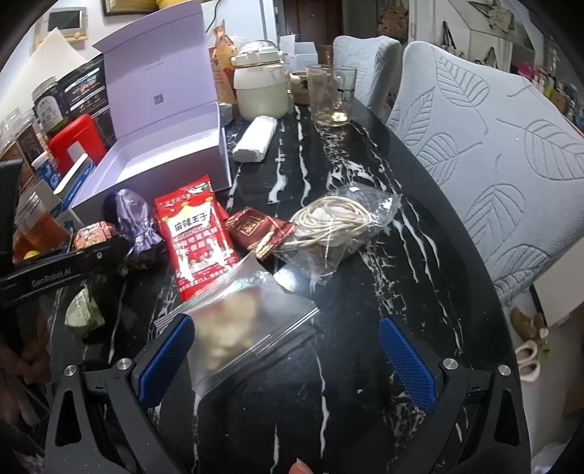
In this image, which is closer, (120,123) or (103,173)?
(103,173)

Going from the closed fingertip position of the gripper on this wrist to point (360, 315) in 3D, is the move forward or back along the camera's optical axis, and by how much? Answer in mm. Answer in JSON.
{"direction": "forward", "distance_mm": 24}

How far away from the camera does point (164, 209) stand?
0.613ft

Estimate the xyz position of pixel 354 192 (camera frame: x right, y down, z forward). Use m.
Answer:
(0.066, -0.056, 0.209)

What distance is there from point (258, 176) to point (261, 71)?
0.208 metres

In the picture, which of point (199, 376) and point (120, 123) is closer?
point (199, 376)

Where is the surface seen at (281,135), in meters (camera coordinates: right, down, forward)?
(-0.009, -0.186, 0.334)

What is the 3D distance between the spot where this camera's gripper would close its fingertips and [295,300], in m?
0.008

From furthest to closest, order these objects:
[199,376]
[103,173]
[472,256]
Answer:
1. [103,173]
2. [472,256]
3. [199,376]

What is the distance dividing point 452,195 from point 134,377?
38.7 centimetres

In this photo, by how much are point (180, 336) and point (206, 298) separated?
0.059 m

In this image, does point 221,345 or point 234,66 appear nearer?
point 221,345

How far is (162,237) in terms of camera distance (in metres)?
0.181

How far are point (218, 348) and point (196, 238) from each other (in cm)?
9.1

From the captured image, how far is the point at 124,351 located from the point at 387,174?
1.123 feet

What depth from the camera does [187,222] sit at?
182 millimetres

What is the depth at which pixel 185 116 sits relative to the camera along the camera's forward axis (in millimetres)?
339

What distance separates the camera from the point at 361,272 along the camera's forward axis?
17.4 cm

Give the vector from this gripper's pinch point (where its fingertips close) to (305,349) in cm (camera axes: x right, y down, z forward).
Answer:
(1.1, 3.2, 1.3)

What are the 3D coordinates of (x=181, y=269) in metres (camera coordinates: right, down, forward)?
(-0.084, 0.016, 0.163)

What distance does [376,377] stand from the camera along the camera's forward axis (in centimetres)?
12.4

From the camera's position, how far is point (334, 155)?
0.284 meters

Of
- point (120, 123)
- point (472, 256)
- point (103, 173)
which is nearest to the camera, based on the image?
point (472, 256)

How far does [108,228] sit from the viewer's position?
0.159 m

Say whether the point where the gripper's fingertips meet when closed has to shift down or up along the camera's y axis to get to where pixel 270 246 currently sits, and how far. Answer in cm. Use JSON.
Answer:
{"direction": "up", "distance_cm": 3.9}

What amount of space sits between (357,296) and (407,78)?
0.428 meters

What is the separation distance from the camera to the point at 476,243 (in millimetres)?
218
